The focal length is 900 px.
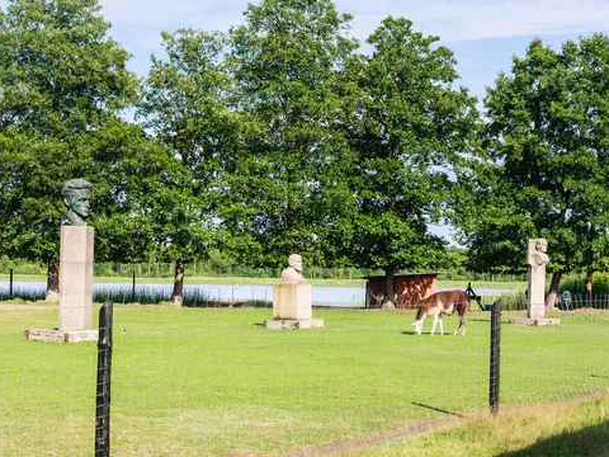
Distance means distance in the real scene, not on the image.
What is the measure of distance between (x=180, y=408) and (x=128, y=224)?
108 ft

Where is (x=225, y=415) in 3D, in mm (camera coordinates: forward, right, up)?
(11281, -991, -2337)

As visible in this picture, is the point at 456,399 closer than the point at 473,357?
Yes

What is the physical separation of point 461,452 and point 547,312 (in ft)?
112

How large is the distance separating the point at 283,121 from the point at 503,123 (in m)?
12.5

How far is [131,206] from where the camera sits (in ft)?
149

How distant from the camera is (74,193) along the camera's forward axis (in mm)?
23984

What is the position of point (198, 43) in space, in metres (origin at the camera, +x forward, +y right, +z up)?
(47.37, -5.56, 9.68)

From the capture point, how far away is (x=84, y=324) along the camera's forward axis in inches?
882

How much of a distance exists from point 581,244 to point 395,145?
10944mm

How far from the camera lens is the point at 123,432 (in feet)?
33.0

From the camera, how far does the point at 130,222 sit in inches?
1729

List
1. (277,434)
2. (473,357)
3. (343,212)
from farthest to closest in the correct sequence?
(343,212)
(473,357)
(277,434)

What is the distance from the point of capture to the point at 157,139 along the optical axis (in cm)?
4744

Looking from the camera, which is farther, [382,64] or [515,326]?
[382,64]

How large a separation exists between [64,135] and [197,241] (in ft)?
29.1

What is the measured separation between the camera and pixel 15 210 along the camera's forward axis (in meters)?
45.2

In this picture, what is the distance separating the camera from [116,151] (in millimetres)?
44531

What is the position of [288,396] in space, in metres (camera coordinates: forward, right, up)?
(13.10, -0.23, -2.44)

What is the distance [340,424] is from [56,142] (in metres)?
36.1

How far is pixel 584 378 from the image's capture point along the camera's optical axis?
633 inches

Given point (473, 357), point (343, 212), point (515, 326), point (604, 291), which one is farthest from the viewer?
point (604, 291)

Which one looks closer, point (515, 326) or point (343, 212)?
point (515, 326)
